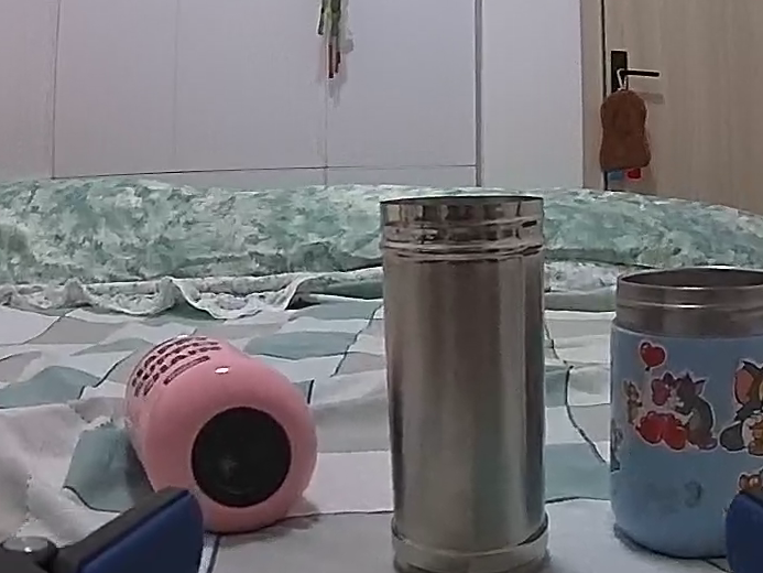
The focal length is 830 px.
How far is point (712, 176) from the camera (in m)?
2.339
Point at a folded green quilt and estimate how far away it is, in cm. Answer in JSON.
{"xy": [141, 229], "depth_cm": 121.5}
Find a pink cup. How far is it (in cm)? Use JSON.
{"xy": [224, 433], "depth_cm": 33.8}
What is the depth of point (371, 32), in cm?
224.2
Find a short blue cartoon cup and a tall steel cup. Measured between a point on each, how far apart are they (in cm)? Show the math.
Short blue cartoon cup: pixel (705, 411), depth ≈ 30.4 cm
Tall steel cup: pixel (468, 389), depth ≈ 28.9 cm
Gap across the image ≈ 9.1 cm
Depth gap = 30.4 − 28.9 = 1.5 cm
Distance = √(gap across the image² + depth gap²) = √(9.1² + 1.5²) = 9.2 cm
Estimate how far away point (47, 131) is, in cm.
221.1
